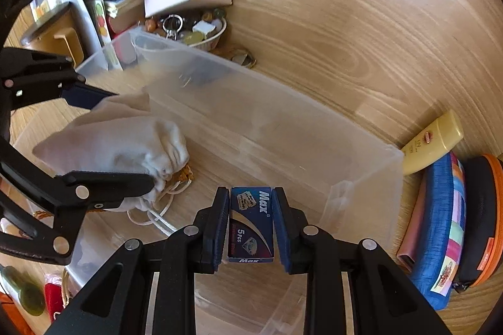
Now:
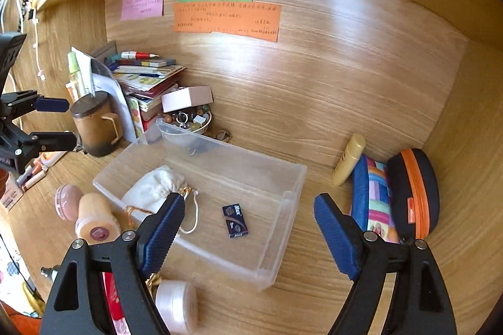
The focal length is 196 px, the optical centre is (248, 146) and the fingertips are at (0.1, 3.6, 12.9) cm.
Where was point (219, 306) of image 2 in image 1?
out of view
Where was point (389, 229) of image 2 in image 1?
[454, 268]
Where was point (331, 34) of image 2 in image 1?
out of view
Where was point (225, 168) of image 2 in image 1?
[242, 118]
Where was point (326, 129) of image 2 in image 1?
[410, 85]
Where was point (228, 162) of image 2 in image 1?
[248, 107]
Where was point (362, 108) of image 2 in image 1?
[464, 75]
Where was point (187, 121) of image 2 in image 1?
[182, 29]
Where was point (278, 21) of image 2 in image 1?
out of view
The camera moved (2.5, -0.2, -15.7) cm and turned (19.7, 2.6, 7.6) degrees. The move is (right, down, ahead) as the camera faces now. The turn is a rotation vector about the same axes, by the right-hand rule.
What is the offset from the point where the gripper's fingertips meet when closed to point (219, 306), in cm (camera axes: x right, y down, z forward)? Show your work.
Same point in image 1: out of view, so can't triangulate
Depth by eye ~ 17.6 cm
Right of the camera ~ -3.4 cm
Down from the camera ~ 19.5 cm
From the fingertips = (right, down, depth) - fingertips = (-3.4, 19.5, 17.6) - (0.1, 3.6, 12.9) = (-3.5, 15.9, 4.7) cm
If I closed now, would that point be between the fingertips? no
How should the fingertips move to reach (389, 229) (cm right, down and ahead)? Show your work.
Same point in image 1: (454, 268)
Lens distortion: too large to triangulate
Depth by eye ~ 20.1 cm
Right of the camera ~ 19.8 cm
Down from the camera ~ 11.7 cm
From the fingertips = (right, down, depth) - fingertips = (19.8, 11.7, 20.1) - (0.1, 3.6, 12.9) = (19.7, 8.1, 7.2) cm
If I closed now, would that point be between the fingertips? no
